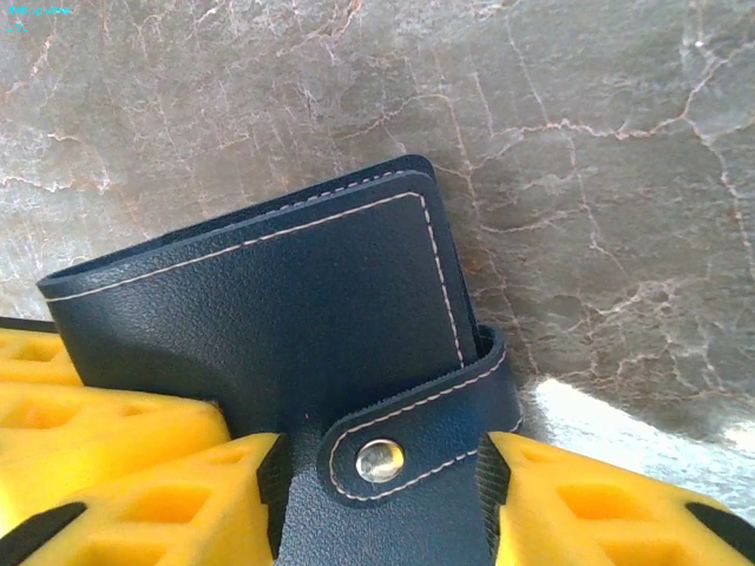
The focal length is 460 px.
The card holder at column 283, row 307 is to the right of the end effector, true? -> no
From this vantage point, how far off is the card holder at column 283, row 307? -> 85 millimetres
